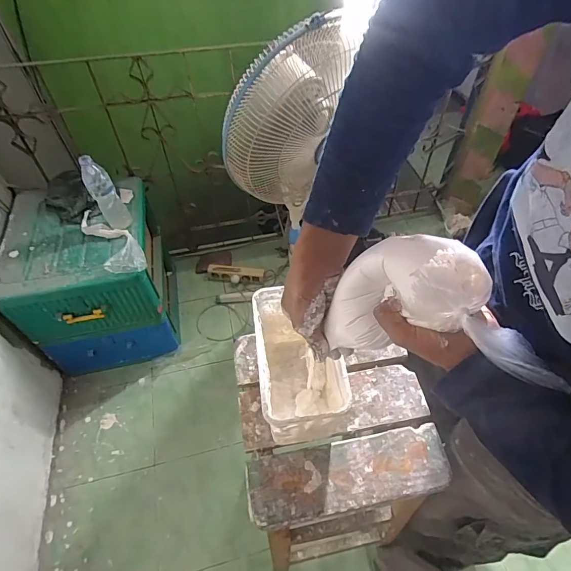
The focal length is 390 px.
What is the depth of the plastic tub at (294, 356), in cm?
58.3
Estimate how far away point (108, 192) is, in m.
1.069
